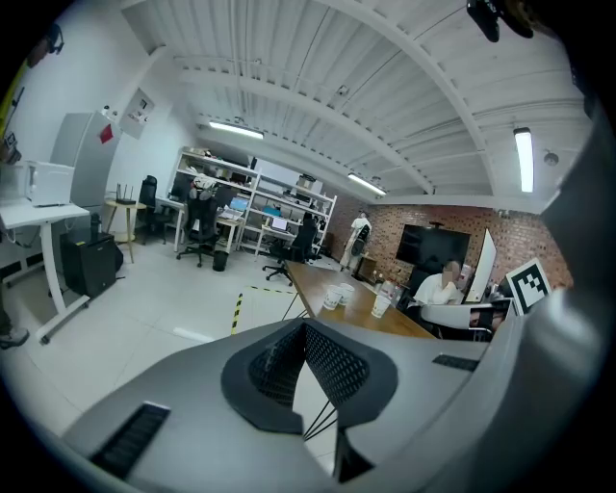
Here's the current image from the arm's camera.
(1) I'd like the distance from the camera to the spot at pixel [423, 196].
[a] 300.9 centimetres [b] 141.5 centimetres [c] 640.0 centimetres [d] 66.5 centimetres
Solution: [a] 300.9 centimetres
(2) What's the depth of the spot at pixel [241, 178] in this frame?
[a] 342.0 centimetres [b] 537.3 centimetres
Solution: [a] 342.0 centimetres
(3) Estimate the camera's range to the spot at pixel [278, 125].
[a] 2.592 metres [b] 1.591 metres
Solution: [a] 2.592 metres
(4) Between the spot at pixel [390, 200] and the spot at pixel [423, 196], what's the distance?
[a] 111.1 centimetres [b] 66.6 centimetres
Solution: [a] 111.1 centimetres
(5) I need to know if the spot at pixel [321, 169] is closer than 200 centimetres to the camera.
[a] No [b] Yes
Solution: [a] No
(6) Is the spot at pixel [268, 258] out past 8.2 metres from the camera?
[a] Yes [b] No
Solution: [b] No
